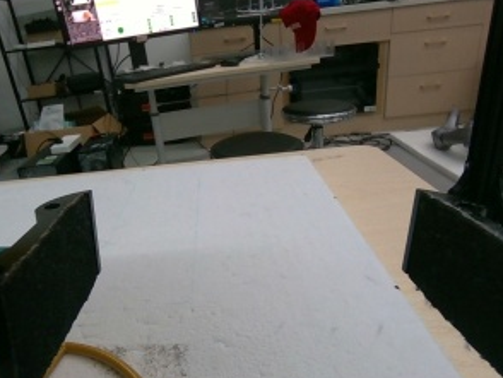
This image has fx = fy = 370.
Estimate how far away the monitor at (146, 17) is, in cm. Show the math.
Real span ≈ 59.8 cm
Endpoints: (60, 17), (197, 17)
Span in pixels = 197 - 60 = 137 px
Distance = focal length × real span / span in pixels = 370 × 59.8 / 137 = 161.5 cm
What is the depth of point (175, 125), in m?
1.956
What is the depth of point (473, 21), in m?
2.351
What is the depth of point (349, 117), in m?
1.567
